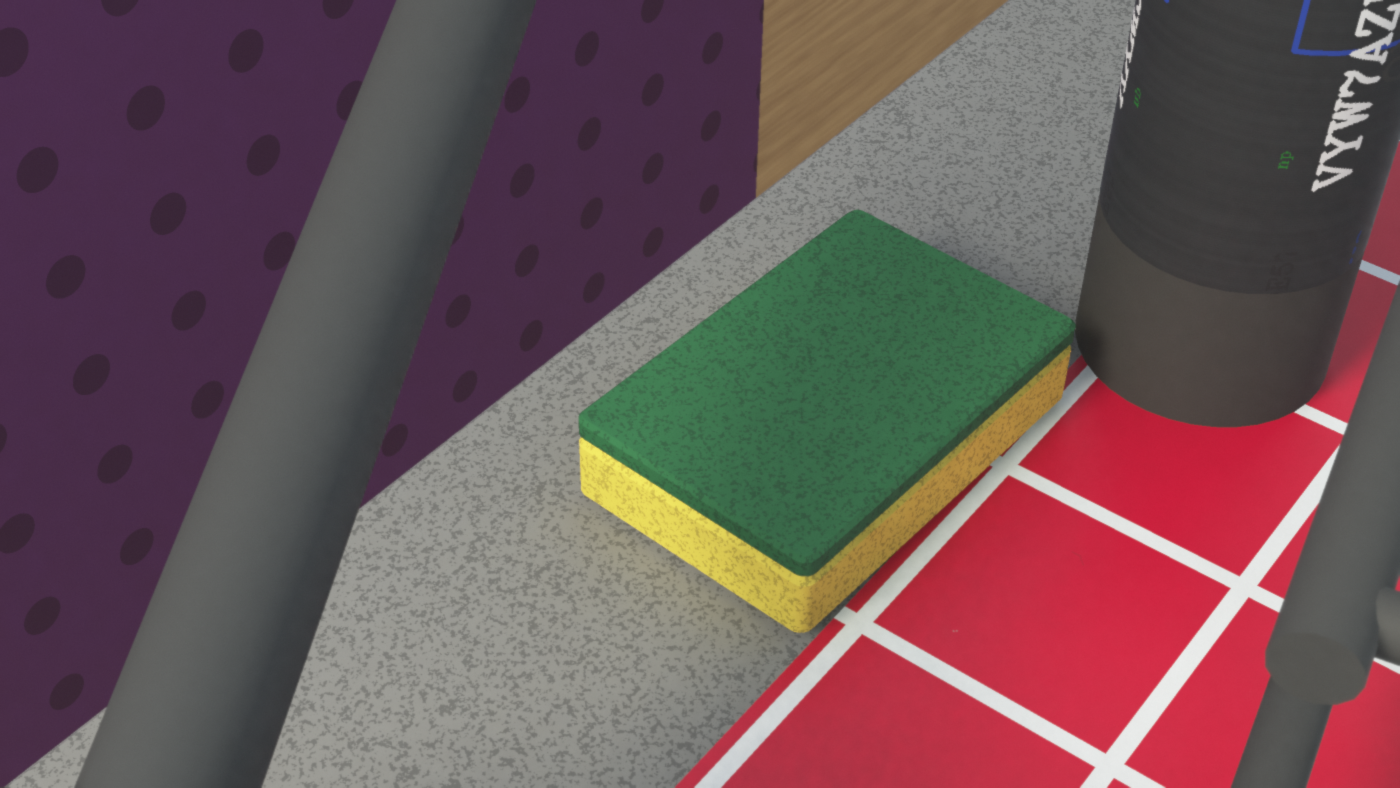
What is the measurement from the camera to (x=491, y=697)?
0.397 meters

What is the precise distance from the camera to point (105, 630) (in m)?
0.827

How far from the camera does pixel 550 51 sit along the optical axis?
0.899 metres

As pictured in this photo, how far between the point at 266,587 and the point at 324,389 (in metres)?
0.032

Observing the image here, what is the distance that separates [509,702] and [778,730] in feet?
0.177

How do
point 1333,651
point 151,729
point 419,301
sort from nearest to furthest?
point 1333,651 < point 151,729 < point 419,301

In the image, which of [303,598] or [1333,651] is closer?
[1333,651]

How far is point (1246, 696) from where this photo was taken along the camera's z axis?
1.311 ft

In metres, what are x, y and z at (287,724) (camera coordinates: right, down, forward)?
(-0.081, 0.065, 0.392)

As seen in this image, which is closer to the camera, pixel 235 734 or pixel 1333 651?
pixel 1333 651

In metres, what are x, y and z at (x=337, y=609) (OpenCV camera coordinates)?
(-0.075, 0.045, 0.413)

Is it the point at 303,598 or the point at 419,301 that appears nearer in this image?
the point at 303,598

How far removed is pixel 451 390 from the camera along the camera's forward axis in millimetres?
955

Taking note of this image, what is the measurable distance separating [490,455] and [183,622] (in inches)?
7.63

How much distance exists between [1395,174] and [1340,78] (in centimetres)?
14.9

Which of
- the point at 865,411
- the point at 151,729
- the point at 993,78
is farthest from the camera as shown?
the point at 993,78

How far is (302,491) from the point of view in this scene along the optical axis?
26.9 centimetres

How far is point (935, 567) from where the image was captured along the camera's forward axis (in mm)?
424

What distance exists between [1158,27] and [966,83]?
15.3 centimetres

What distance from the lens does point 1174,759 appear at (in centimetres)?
38.8

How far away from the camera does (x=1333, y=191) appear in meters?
0.413

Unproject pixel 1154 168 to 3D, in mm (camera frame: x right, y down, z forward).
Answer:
(97, -48, 423)

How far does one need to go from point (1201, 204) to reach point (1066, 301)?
0.074 meters
